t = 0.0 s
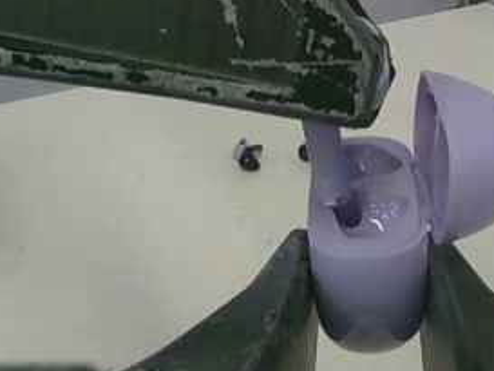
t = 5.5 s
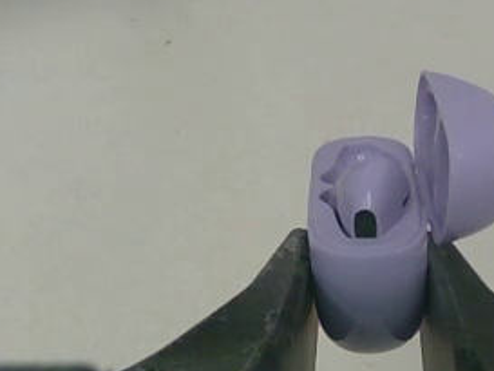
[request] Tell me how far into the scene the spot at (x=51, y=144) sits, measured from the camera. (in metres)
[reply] approx. 0.399 m
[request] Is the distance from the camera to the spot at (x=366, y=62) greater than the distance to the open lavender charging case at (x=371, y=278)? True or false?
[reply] true
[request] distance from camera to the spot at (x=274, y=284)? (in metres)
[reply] approx. 0.113 m
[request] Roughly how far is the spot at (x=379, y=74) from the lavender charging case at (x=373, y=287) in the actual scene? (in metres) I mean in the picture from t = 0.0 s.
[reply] approx. 0.035 m
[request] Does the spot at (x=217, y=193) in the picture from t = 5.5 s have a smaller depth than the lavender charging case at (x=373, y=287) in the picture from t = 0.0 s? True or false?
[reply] false
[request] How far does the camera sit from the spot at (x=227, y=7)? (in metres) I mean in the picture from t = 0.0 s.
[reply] approx. 0.099 m
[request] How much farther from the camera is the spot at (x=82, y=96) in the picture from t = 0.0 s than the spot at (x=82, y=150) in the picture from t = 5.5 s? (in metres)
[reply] 0.286 m
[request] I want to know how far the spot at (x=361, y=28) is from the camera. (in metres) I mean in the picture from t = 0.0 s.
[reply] approx. 0.099 m
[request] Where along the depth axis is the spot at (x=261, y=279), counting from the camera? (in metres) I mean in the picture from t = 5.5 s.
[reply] approx. 0.118 m
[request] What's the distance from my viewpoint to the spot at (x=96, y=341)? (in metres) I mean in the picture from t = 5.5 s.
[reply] approx. 0.312 m
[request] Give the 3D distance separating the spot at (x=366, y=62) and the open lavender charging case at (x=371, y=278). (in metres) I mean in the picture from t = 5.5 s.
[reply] approx. 0.360 m
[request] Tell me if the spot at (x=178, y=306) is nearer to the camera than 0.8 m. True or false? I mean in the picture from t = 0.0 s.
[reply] true
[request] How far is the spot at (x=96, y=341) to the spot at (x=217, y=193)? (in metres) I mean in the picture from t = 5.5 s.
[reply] approx. 0.098 m
